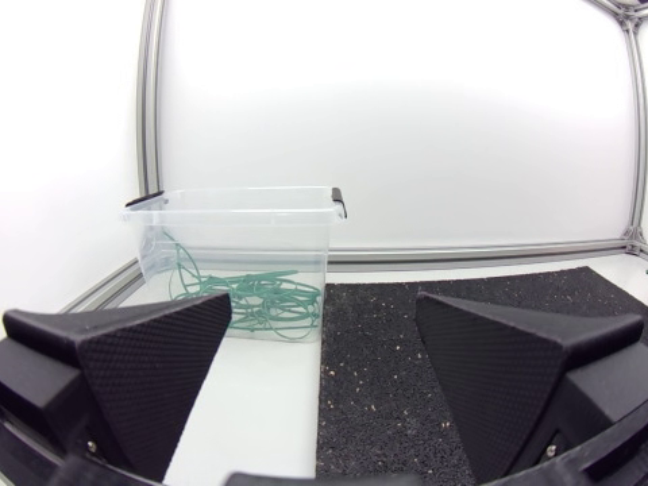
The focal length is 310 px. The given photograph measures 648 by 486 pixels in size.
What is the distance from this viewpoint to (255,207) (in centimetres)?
47.9

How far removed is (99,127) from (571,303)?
86.7 cm

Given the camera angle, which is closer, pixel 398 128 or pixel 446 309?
pixel 446 309

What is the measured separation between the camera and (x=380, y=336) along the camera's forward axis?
36.9 cm

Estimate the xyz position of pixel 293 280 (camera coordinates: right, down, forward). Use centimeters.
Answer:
(-3.5, 4.3, 34.8)

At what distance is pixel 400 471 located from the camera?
0.184 meters

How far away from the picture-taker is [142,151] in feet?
1.741

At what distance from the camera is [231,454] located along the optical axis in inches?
8.24

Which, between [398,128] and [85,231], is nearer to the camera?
[85,231]

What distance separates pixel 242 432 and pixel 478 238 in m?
0.609

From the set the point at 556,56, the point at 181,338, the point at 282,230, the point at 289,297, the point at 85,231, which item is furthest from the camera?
the point at 556,56

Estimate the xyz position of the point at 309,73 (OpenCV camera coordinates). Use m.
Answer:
(-0.028, -0.331, 0.534)

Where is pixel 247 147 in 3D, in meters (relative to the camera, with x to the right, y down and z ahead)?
(-0.154, -0.190, 0.581)

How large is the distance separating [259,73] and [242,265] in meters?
0.411

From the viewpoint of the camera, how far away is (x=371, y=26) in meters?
0.499

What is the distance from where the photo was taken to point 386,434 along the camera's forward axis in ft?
0.734

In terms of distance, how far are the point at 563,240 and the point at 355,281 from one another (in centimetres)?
58.5

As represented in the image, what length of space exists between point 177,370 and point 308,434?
22.4 centimetres

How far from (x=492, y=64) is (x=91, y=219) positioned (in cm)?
84.9

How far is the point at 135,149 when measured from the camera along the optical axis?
523 mm

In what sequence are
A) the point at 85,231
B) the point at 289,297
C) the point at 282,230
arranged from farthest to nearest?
the point at 85,231 → the point at 289,297 → the point at 282,230

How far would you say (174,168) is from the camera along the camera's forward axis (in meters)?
0.593

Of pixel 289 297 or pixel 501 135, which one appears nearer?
pixel 289 297
